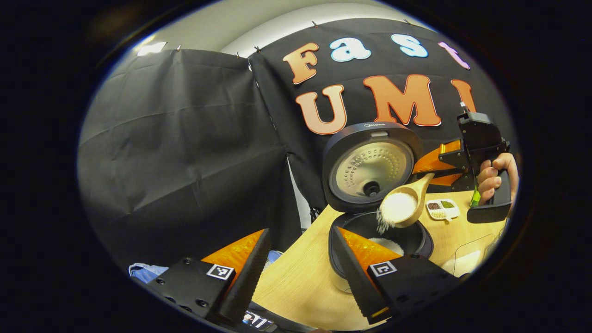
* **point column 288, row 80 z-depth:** 820 millimetres
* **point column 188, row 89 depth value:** 483 millimetres
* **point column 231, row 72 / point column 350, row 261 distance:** 1132 millimetres
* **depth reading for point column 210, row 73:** 586 millimetres
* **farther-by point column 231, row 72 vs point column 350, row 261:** 643 millimetres
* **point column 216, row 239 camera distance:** 573 millimetres
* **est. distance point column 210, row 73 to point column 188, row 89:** 227 millimetres
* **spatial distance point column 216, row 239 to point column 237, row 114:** 774 millimetres
